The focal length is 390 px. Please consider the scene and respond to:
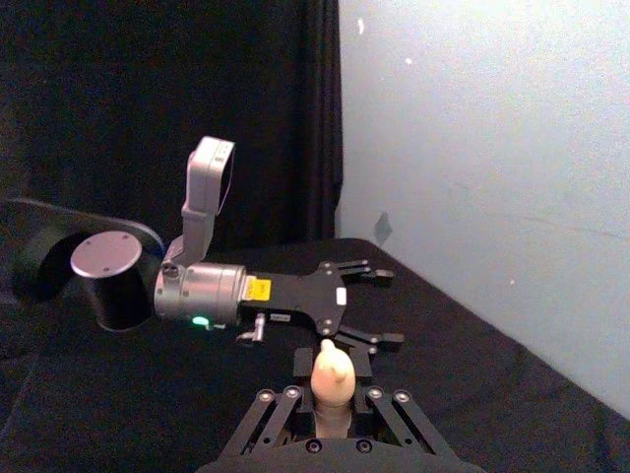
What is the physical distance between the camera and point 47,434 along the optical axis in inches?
14.28

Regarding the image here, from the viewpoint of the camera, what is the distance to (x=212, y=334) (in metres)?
0.526

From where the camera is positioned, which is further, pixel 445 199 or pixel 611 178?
pixel 445 199

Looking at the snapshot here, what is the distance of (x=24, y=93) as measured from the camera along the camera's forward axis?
722 mm

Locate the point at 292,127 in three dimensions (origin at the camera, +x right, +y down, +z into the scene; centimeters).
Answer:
(-4.9, -26.6, 94.3)

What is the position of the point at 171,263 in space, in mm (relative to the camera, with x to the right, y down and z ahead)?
(-118, 22, 324)

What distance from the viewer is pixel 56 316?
557 mm

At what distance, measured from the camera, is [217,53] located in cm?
83.1

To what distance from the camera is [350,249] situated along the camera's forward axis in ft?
2.718

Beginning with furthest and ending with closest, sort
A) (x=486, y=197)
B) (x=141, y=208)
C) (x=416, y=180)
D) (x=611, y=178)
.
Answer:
(x=141, y=208) > (x=416, y=180) > (x=486, y=197) > (x=611, y=178)

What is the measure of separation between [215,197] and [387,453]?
20.8 cm

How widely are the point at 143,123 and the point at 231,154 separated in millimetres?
643

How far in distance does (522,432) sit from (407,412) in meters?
0.337

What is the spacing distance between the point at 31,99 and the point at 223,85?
36.8 cm

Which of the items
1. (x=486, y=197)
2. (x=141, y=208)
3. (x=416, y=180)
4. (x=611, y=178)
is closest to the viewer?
(x=611, y=178)

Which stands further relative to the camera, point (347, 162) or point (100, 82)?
point (347, 162)

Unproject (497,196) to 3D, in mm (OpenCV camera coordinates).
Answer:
(254, -55, 530)

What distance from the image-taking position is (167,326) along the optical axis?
21.14 inches

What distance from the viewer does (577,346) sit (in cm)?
44.6

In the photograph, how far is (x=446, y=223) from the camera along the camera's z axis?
2.081 ft

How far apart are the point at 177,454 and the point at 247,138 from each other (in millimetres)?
705

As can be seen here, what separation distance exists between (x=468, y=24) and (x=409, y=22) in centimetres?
14.7

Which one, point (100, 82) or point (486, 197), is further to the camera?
point (100, 82)
